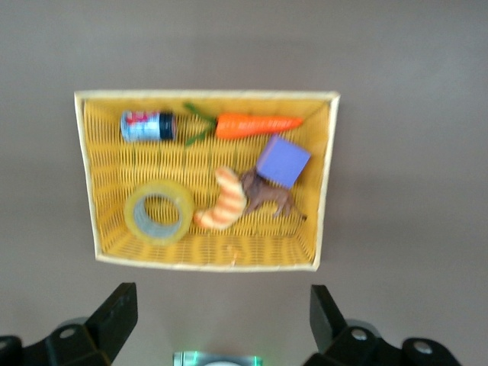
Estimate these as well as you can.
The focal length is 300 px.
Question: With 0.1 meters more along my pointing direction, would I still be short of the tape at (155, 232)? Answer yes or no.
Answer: yes

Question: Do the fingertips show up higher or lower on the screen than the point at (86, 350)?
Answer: higher

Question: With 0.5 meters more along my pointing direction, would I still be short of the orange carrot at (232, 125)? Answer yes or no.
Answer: no

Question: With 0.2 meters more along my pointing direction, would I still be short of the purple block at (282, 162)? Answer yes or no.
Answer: yes

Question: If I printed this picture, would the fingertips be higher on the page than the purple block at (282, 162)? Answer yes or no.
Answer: no

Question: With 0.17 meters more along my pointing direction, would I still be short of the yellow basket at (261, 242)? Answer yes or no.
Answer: yes

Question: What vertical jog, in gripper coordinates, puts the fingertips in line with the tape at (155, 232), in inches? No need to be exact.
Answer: down by 3

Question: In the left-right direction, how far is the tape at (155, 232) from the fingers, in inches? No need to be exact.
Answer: left by 6

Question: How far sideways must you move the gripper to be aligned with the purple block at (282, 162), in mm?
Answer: right by 70

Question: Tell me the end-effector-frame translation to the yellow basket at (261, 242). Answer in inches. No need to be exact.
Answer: right by 2, down by 4, forward by 15

